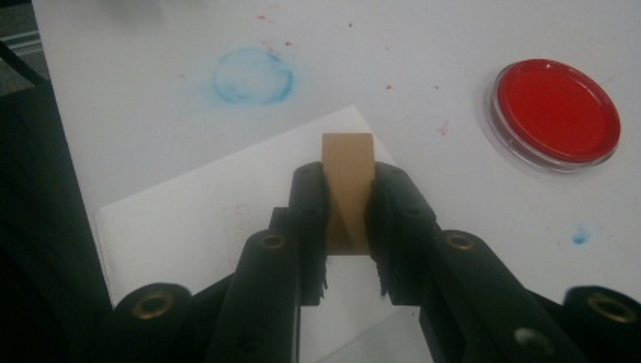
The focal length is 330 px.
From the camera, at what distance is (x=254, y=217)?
165mm

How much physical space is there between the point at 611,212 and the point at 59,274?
0.292 meters

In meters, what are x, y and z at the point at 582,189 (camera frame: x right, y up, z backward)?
(0.157, -0.004, -0.194)

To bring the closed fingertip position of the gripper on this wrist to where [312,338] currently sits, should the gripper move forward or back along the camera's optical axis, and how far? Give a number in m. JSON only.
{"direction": "forward", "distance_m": 0.032}

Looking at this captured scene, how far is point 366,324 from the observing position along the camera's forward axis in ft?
0.490

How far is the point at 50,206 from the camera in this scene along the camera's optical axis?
16.1 centimetres

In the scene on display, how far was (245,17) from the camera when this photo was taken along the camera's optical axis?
0.221m

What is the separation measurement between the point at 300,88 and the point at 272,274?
15.7cm

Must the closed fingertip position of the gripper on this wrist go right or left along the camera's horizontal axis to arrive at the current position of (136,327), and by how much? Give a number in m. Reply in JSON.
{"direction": "left", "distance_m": 0.040}

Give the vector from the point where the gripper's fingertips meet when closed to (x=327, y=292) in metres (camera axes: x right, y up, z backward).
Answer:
(-0.005, -0.043, -0.041)

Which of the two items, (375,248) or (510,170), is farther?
(510,170)

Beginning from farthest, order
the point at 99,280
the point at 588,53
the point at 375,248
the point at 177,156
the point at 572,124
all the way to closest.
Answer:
the point at 588,53 > the point at 572,124 > the point at 177,156 > the point at 99,280 > the point at 375,248

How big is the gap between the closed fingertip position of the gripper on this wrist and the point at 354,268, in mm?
58

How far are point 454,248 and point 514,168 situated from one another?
0.153m

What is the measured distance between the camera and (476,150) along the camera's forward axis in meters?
0.197

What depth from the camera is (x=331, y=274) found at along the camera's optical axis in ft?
0.515

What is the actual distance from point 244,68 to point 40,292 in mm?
154

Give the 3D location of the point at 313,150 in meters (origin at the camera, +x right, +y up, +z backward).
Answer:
(-0.003, 0.018, -0.184)

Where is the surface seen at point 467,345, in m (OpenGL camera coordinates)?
(0.025, -0.027, -0.055)

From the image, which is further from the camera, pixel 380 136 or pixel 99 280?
pixel 380 136

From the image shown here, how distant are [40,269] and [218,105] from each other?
0.117m

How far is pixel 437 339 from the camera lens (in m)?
0.068

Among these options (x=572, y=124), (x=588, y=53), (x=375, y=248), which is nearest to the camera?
(x=375, y=248)

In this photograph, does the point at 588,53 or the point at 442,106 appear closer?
the point at 442,106

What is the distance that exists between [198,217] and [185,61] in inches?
4.02

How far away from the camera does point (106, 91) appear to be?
0.187 meters

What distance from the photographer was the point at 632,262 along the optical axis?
0.178 meters
